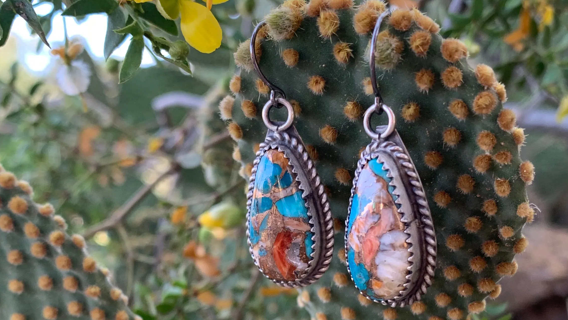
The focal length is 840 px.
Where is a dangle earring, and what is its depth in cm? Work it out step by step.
Pixel: (389, 213)
Edges: (381, 14), (395, 305)
Apparent size = sqrt((395 - 381)^2 + (305 - 14)^2) = 291 px
Real size ≈ 4.4 cm
Distance = focal length * real size / apparent size = 840 * 4.4 / 291 = 12.7 cm
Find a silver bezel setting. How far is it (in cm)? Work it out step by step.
Pixel: (417, 207)
Edges: (389, 134), (420, 296)
Apparent size = sqrt((420 - 389)^2 + (296 - 134)^2) = 165 px
Real size ≈ 2.5 cm
Distance = focal length * real size / apparent size = 840 * 2.5 / 165 = 12.7 cm
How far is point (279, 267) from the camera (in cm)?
13.6
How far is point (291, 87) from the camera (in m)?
0.14
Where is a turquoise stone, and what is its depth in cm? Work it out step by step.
Pixel: (377, 235)
Edges: (370, 158), (383, 298)
Apparent size = sqrt((383 - 370)^2 + (298 - 158)^2) = 141 px
Real size ≈ 2.1 cm
Distance = focal length * real size / apparent size = 840 * 2.1 / 141 = 12.5 cm
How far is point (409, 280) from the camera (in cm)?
12.9
